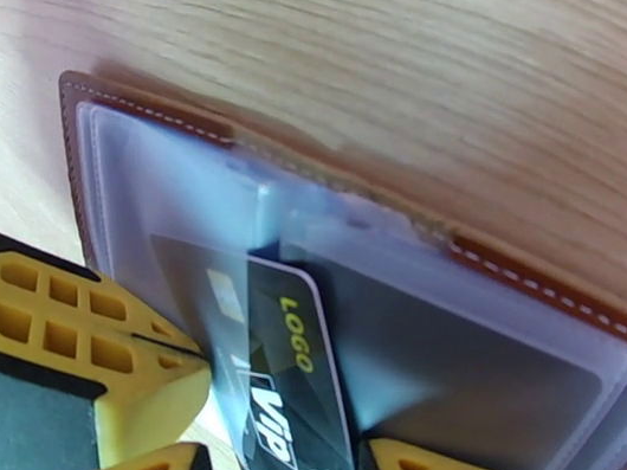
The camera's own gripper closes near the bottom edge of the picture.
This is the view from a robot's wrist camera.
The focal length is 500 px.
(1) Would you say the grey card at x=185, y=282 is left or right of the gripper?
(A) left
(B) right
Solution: (A)
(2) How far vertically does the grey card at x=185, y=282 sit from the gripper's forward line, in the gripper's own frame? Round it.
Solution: up: 0.02 m
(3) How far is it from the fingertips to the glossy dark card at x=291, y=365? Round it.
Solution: 0.02 m
